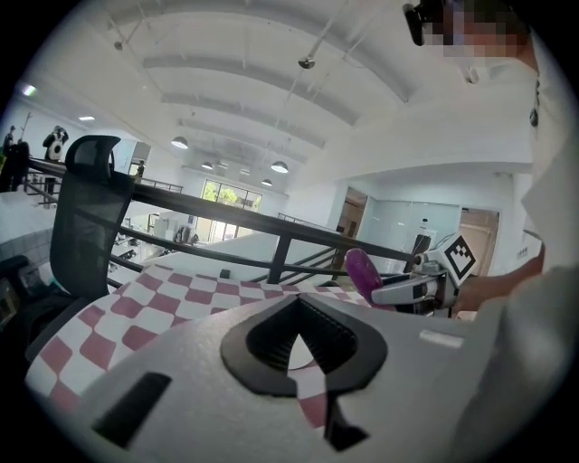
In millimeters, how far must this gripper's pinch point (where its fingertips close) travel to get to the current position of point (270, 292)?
467

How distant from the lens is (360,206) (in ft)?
20.072

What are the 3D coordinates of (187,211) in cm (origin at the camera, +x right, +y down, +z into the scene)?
(-44.5, -8.2, 48.6)

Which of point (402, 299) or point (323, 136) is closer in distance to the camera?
point (402, 299)

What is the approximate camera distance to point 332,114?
262.0 centimetres

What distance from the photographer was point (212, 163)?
17.441 feet

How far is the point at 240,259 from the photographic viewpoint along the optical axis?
0.620 meters

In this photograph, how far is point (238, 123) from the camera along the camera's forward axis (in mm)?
3630

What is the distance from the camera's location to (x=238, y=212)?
0.557m

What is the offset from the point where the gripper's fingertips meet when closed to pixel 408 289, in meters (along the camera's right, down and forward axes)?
(0.154, 0.031, 0.042)

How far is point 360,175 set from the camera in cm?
246.5

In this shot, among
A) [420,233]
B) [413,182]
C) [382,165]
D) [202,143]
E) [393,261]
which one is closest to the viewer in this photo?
[382,165]

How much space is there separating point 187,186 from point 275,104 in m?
5.172

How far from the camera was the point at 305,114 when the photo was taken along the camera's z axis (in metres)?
2.936

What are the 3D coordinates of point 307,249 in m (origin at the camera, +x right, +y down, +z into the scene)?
(0.228, 0.325, 2.375)

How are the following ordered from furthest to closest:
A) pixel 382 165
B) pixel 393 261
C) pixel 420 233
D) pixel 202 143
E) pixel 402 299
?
pixel 202 143
pixel 393 261
pixel 420 233
pixel 382 165
pixel 402 299

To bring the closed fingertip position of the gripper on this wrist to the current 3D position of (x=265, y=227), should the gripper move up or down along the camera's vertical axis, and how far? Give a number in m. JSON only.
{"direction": "up", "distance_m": 0.068}

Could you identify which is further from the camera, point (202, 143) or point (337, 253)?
point (202, 143)

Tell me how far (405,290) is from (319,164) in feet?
14.929

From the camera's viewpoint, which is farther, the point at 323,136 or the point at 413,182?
the point at 323,136

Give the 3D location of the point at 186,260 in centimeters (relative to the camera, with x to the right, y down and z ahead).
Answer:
(-156.2, 44.2, 167.1)

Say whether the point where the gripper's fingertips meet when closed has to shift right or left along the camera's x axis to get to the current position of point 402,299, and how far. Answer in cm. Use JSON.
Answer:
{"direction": "right", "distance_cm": 14.5}

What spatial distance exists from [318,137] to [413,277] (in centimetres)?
473.6

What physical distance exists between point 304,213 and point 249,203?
8.877 feet

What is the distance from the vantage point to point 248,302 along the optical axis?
16.61 inches

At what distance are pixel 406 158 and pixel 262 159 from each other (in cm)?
546.2

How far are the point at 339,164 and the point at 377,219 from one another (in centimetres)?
215.7
